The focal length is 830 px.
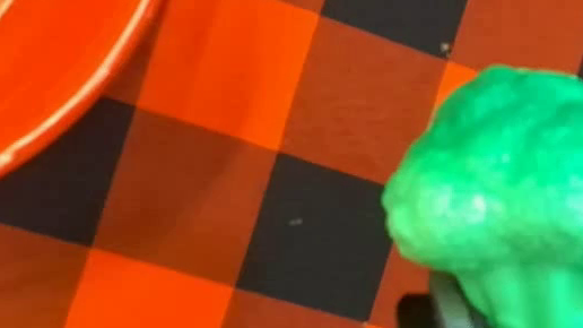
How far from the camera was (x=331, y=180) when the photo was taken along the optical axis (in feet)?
0.798

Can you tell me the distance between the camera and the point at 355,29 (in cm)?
24.6

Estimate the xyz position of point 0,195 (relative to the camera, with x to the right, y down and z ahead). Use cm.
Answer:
(-7.8, 0.9, 23.1)

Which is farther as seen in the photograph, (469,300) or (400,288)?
(400,288)

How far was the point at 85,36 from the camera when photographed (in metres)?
0.197

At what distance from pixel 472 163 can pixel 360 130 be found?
104mm

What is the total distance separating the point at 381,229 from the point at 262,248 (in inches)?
1.40

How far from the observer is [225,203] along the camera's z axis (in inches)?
9.40

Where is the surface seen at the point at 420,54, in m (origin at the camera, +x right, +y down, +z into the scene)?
(0.039, -0.032, 0.248)

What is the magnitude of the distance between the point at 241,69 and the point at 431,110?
0.057m

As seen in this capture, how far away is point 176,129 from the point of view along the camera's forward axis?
0.781ft

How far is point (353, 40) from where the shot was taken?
24.6 centimetres

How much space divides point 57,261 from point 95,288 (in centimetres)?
1.3

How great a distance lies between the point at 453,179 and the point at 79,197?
0.126 meters

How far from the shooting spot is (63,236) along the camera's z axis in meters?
0.233

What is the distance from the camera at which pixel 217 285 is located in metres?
0.237

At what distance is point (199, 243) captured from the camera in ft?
0.778

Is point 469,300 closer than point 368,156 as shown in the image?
Yes

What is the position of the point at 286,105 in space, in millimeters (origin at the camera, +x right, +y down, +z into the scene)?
(-1, -17, 242)

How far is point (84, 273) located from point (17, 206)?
0.082 ft
